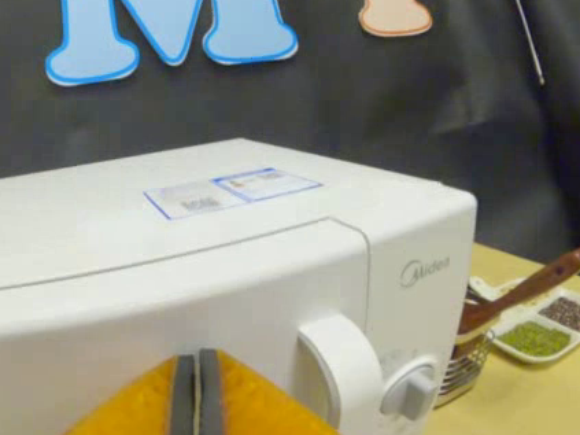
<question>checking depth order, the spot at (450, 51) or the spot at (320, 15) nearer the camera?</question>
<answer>The spot at (320, 15)</answer>
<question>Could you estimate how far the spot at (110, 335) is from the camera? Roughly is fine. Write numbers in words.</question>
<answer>Thirteen centimetres</answer>
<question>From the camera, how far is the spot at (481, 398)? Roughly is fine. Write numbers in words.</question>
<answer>Thirty-nine centimetres</answer>
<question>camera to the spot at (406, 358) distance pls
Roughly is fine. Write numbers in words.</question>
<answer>Twenty-two centimetres</answer>
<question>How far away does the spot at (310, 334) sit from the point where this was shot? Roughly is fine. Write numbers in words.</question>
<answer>Seventeen centimetres</answer>
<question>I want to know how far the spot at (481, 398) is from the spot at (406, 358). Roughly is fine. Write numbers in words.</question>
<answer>Twenty-six centimetres</answer>
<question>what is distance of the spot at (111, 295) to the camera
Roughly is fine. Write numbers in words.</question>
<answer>Thirteen centimetres</answer>
